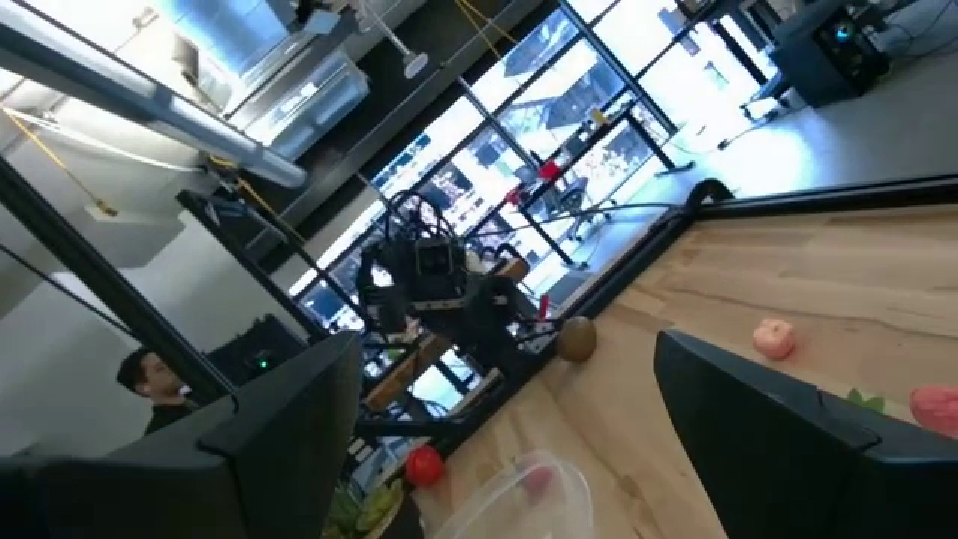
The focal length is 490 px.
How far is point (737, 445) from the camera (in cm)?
8.0
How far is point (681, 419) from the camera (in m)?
0.097
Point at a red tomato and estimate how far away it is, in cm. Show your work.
Pixel: (424, 461)
Endpoints: (424, 445), (424, 485)
Span in pixels = 485 − 445 = 40 px
Actual span ≈ 5.6 cm
Distance = focal length × actual span ÷ span in pixels = 490 × 5.6 ÷ 40 = 68.6 cm
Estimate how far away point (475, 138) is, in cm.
395.5
